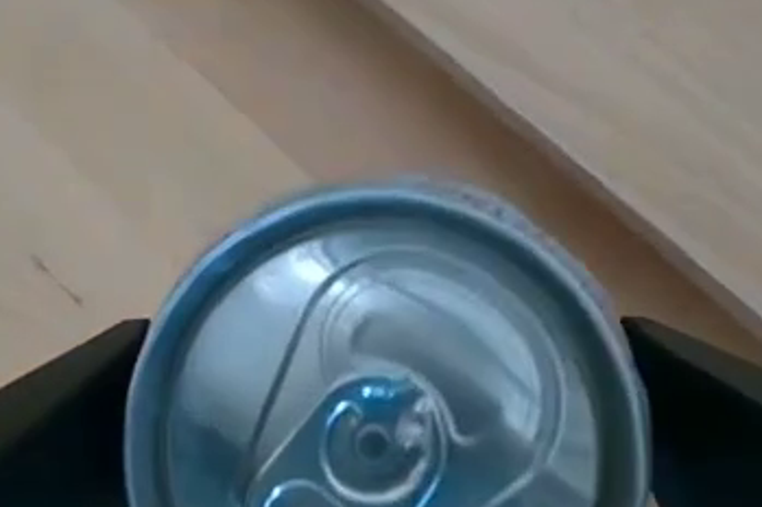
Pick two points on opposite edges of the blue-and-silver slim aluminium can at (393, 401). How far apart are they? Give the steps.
Real size ≈ 5.9 cm
Edge pixels: (129, 401), (643, 401)
Apparent size = 643 - 129 = 514 px
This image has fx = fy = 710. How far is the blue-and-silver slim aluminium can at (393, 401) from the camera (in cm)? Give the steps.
Depth = focal length * real size / apparent size = 710 * 5.9 / 514 = 8.1 cm
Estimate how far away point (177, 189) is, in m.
0.21
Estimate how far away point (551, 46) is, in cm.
15.3
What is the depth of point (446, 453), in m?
0.08
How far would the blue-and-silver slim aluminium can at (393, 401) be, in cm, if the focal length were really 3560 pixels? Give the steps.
Depth = focal length * real size / apparent size = 3560 * 5.9 / 514 = 40.9 cm
